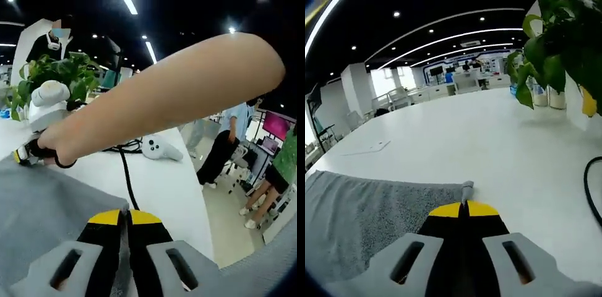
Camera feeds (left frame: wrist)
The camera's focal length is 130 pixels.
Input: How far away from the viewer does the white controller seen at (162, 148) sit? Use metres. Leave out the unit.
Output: 0.384
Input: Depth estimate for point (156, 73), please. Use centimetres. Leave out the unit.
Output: 9.6
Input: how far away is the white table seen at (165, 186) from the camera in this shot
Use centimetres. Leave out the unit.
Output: 28.7
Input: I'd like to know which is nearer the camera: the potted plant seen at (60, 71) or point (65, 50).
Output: potted plant seen at (60, 71)
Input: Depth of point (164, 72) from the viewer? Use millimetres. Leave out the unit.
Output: 92
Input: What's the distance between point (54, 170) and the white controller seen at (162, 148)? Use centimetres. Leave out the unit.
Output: 28.8
